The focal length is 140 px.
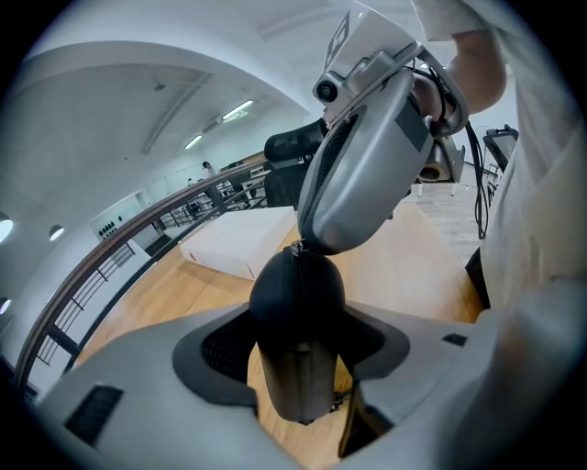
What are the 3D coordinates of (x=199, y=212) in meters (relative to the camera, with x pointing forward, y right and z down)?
(3.305, -2.501, -0.599)

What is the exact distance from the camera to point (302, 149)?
1.931 ft

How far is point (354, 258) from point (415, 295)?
0.413 ft

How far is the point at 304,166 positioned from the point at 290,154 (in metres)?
0.091

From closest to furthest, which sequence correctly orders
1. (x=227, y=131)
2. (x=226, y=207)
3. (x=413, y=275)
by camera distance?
1. (x=413, y=275)
2. (x=226, y=207)
3. (x=227, y=131)

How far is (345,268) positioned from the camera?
24.4 cm

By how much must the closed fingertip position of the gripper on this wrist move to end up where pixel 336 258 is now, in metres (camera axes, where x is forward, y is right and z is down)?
(0.162, 0.080, -0.006)

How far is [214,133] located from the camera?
394.5 cm

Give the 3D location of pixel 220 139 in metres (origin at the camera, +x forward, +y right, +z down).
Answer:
(4.098, -2.596, -3.452)

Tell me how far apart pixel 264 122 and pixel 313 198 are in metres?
5.179

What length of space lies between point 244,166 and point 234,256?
118.5 centimetres

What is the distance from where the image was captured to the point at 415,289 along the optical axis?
164mm

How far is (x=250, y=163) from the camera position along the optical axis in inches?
49.18

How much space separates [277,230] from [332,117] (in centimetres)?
27.0

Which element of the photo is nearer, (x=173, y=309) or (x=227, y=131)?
(x=173, y=309)

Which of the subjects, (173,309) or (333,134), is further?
(173,309)

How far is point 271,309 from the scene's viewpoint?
0.263 feet

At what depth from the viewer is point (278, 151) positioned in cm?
62.3

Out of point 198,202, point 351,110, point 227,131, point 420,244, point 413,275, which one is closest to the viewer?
point 351,110

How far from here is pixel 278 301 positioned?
7.8 cm

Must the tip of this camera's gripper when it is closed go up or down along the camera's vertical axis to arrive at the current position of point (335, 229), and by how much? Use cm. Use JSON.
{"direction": "up", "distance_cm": 5.6}

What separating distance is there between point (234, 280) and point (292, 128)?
4800 millimetres

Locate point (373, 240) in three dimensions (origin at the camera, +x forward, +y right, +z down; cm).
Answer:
(28.1, 17.8, 1.4)

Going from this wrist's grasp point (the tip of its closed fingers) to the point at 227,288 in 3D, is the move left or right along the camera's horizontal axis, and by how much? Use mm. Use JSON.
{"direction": "left", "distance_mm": 145}

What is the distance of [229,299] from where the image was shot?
24.3cm

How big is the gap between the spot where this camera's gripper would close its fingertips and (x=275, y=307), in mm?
37

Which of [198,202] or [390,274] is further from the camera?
[198,202]
